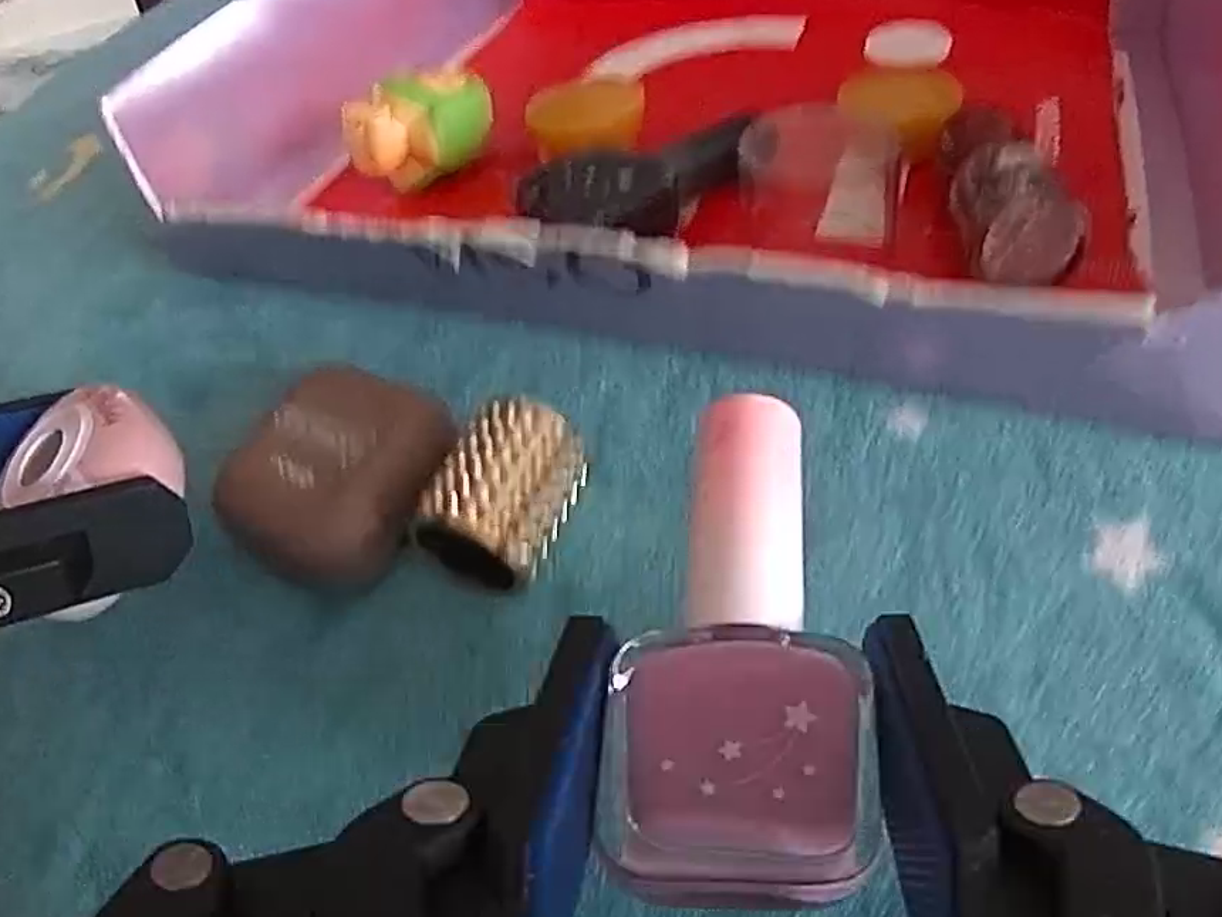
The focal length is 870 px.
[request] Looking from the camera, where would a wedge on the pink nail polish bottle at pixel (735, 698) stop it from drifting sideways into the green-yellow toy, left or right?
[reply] Left
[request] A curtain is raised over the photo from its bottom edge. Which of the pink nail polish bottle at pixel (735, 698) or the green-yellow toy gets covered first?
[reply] The pink nail polish bottle
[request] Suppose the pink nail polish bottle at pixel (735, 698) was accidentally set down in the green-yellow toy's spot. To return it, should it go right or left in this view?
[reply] Right
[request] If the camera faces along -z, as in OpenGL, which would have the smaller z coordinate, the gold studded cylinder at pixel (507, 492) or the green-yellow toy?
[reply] The green-yellow toy
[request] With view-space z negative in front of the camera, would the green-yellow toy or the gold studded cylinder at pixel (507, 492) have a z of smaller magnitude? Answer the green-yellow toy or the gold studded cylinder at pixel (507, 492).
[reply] The gold studded cylinder
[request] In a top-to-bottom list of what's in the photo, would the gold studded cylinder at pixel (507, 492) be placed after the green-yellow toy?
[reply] Yes
